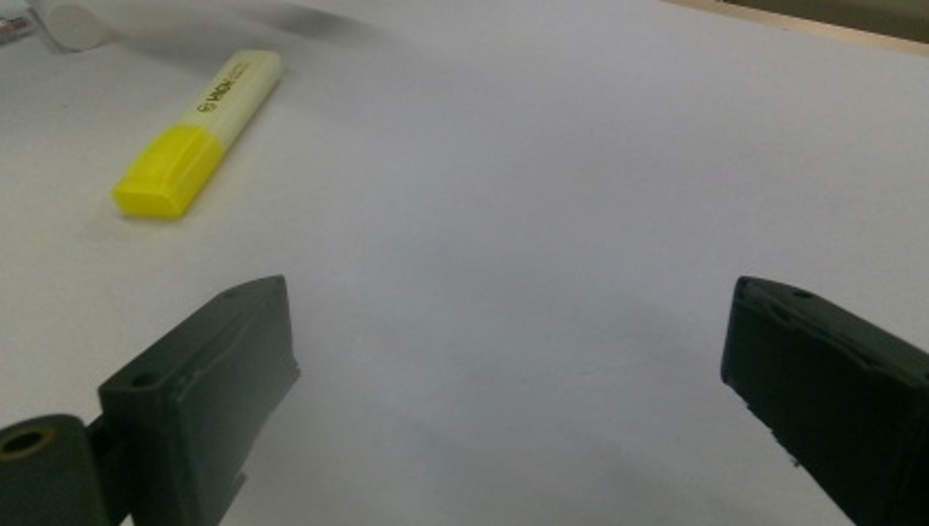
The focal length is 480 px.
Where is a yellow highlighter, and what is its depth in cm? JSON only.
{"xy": [156, 191], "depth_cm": 16.8}
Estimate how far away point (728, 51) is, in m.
0.295
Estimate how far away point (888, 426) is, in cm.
6.1
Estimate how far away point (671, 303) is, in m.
0.156
